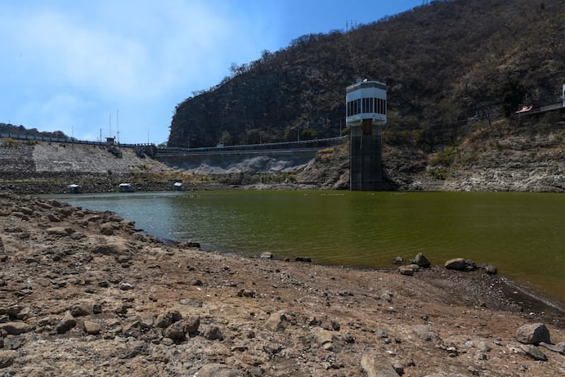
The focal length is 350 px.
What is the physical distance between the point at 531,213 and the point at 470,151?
51.3 m

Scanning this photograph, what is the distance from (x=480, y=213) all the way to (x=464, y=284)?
22712mm

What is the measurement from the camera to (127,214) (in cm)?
3348

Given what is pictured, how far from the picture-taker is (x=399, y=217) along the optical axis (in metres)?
30.3

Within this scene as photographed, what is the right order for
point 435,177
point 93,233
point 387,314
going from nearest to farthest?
point 387,314
point 93,233
point 435,177

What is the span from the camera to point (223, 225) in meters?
26.4

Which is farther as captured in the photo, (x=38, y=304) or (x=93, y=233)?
(x=93, y=233)

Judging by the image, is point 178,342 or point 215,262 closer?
point 178,342

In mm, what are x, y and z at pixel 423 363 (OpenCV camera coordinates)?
(2210, 2753, 5571)

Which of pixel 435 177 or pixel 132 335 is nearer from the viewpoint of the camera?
pixel 132 335

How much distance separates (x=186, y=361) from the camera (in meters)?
4.79

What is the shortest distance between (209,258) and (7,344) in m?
8.76

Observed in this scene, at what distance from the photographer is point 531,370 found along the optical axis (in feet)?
18.9

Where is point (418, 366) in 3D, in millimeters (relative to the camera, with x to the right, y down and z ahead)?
(2075, 2744, 5447)

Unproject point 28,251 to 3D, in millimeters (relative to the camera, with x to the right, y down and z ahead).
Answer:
(-7422, 1843, 9781)

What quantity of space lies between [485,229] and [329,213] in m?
14.3

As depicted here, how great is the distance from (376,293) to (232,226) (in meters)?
16.4

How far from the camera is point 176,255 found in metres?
12.6

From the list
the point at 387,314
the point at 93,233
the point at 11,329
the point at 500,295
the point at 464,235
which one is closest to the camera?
the point at 11,329

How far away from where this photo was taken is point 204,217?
1248 inches

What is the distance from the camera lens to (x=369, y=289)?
1084cm

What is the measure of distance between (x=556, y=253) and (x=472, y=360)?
44.8 feet

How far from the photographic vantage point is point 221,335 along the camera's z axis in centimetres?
567
